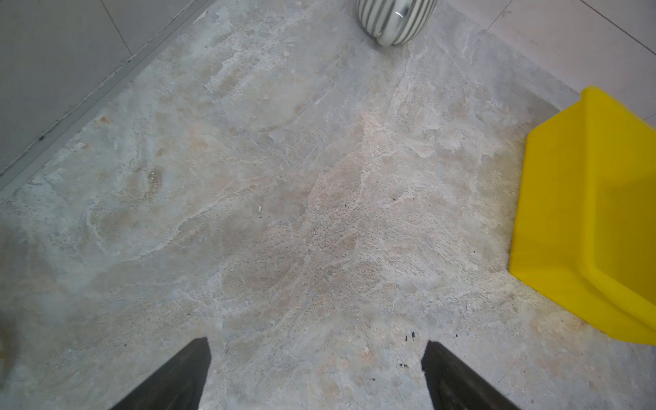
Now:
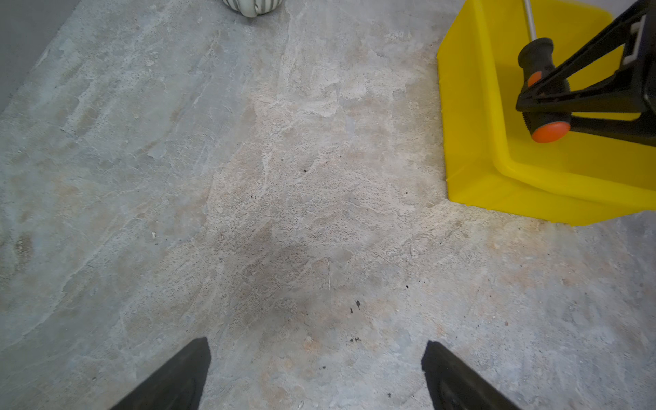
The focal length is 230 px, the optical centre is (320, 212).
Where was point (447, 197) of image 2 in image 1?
[507, 269]
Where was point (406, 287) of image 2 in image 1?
[456, 336]
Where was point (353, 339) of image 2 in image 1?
[402, 364]
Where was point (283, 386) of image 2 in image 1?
[337, 383]
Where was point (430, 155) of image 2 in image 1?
[501, 225]
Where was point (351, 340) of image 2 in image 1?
[400, 365]
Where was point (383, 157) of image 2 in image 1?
[461, 212]
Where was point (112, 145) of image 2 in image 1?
[242, 116]
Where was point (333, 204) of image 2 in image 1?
[410, 238]
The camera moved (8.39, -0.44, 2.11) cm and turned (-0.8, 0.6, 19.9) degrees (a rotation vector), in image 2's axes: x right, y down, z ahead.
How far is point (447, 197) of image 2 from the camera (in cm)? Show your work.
Match in image 1: (507, 269)
Lens distortion: small
Without the rotation = (507, 269) rotated by (0.8, -0.6, -19.9) degrees = (510, 199)
Parallax in x = 510 - 447 = 63 px
Pixels from centre = 510 - 320 = 190 px
Depth = (focal length · move right - pixels from centre · move ahead) / parallax = (230 · 8.39 - 190 · 2.11) / 63 = (1929.7 - 400.9) / 63 = 1528.8 / 63 = 24.3 cm
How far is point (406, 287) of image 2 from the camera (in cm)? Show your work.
Match in image 1: (456, 336)
Lens distortion: small, but non-square pixels can throw off triangulation
Estimated depth ≈ 20.9 cm
